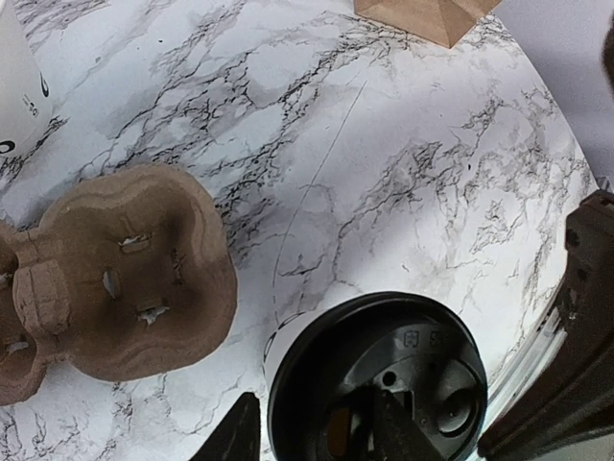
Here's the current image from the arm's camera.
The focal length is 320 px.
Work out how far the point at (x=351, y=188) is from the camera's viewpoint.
0.23 metres from the camera.
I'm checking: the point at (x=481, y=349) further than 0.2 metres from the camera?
yep
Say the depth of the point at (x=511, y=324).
Around 0.27 metres.
